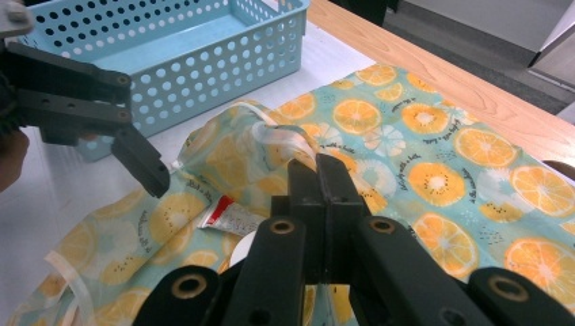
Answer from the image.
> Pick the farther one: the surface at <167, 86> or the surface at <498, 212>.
the surface at <167, 86>
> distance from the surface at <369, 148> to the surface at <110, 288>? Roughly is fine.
25 cm
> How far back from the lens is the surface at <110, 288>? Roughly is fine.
21 cm
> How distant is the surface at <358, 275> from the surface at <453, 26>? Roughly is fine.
183 cm
